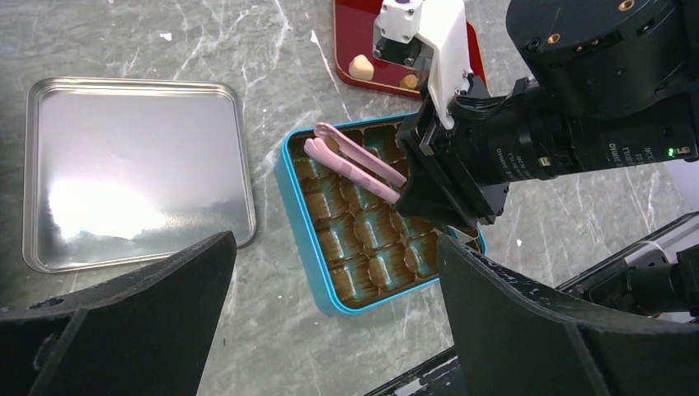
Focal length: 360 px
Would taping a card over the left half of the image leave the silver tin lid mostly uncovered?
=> No.
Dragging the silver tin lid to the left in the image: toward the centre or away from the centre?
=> Away from the centre.
